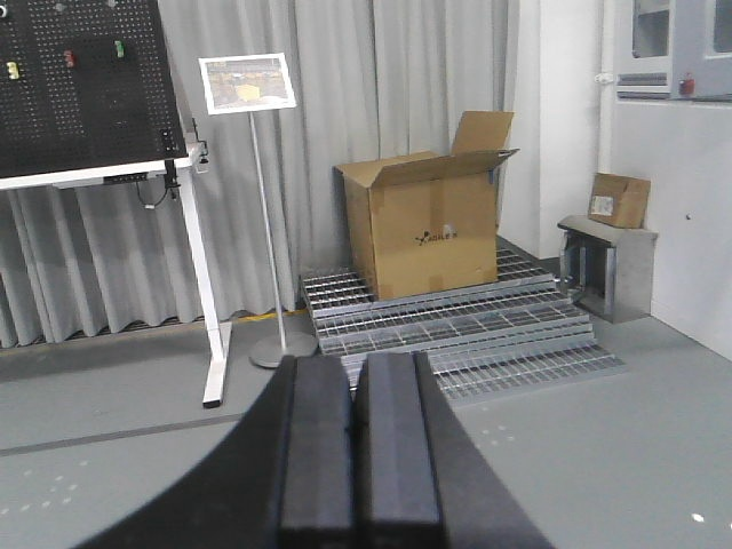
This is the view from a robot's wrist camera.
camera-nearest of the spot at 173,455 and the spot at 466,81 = The spot at 173,455.
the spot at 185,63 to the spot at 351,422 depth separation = 2.17 m.
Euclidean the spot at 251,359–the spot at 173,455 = 0.56 m.
